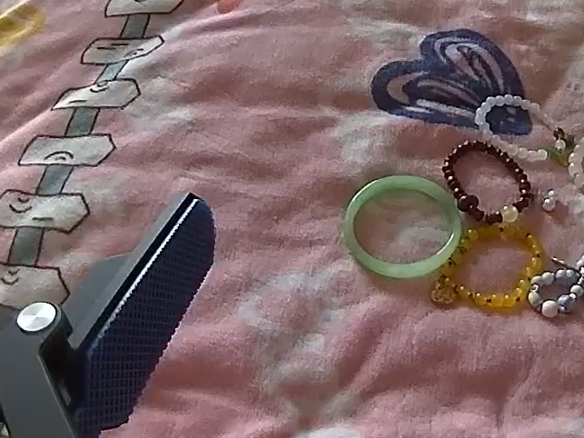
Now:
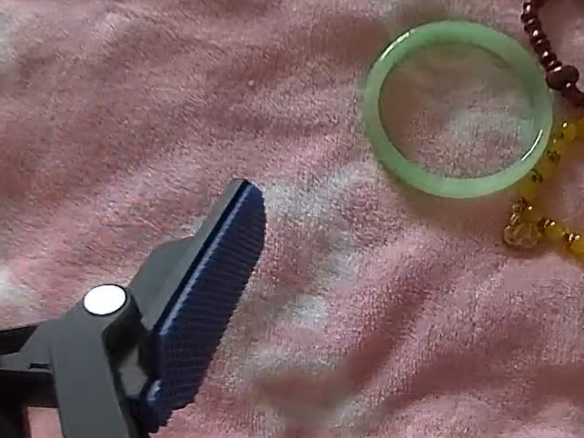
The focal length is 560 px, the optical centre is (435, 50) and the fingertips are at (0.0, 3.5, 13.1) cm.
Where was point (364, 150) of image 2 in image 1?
[345, 253]
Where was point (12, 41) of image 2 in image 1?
[115, 192]
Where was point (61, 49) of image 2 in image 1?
[151, 198]
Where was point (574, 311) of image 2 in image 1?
[478, 338]
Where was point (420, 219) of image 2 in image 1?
[379, 289]
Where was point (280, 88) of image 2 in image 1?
[293, 220]
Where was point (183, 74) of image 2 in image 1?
[232, 213]
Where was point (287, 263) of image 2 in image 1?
[299, 315]
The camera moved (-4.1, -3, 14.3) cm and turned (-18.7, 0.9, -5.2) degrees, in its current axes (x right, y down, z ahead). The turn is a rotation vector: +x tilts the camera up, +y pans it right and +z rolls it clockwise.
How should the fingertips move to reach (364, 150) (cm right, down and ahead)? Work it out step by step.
Match in image 1: (345, 253)
Lens distortion: too large to triangulate
Estimated depth ≈ 20.8 cm
Right of the camera = (x - centre x) × depth / focal length = (364 - 435) × 20.8 / 560 = -2.6 cm
Down from the camera = (y - centre y) × depth / focal length = (150 - 50) × 20.8 / 560 = 3.7 cm
Offset = (right, down, depth) - fingertips = (-2.6, 3.7, 20.8) - (0.0, 3.5, 13.1) = (-2.6, 0.2, 7.7) cm
Between the fingers? no
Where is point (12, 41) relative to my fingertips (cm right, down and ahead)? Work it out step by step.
Match in image 1: (115, 192)
Lens distortion: too large to triangulate
Estimated depth ≈ 19.7 cm
Right of the camera ≈ -18.9 cm
Down from the camera ≈ -0.4 cm
Offset = (right, down, depth) - fingertips = (-18.9, -0.4, 19.7) - (0.0, 3.5, 13.1) = (-18.9, -3.9, 6.6) cm
Between the fingers? no
